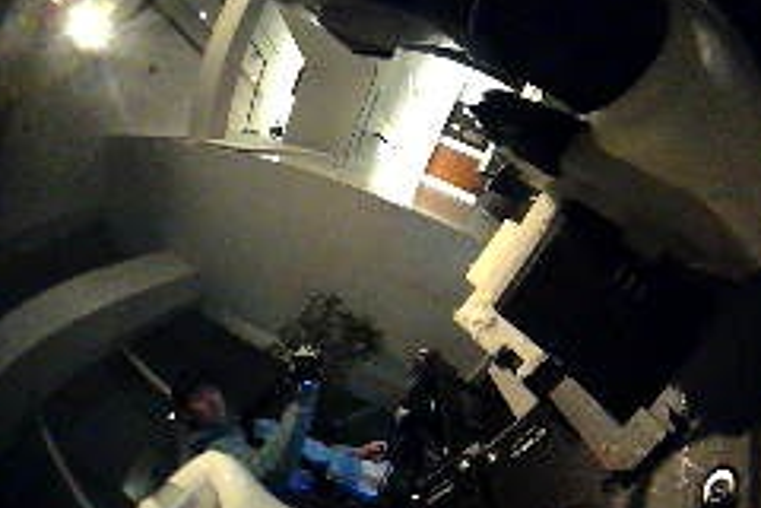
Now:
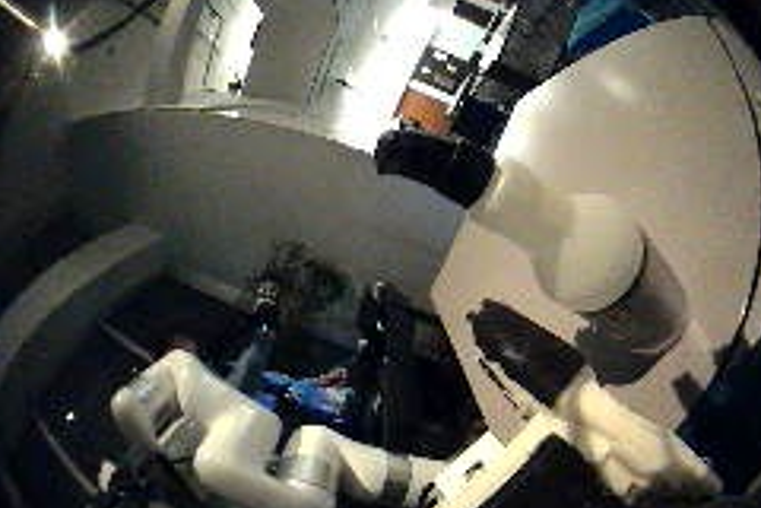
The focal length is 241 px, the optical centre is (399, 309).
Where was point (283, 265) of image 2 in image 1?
[318, 315]
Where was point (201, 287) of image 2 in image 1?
[230, 326]
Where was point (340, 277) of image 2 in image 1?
[376, 333]
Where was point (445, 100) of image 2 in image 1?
[476, 156]
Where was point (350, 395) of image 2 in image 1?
[389, 470]
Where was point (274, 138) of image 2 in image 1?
[316, 187]
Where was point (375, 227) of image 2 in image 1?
[415, 284]
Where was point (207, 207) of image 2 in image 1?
[243, 249]
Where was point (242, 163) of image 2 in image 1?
[283, 209]
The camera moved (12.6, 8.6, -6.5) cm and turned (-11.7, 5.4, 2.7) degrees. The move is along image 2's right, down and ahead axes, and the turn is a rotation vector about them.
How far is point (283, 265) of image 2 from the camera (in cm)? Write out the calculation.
In image 1: (318, 315)
Lens distortion: small
With the camera's turn undone = (318, 315) rotated by (11.7, -5.4, -2.7) degrees = (290, 269)
Disparity in x = 290 − 283 = 7 px, too small to triangulate
Depth ≈ 207.9 cm
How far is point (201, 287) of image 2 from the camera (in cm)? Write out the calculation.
In image 1: (230, 326)
Lens distortion: too large to triangulate
Depth ≈ 248.3 cm
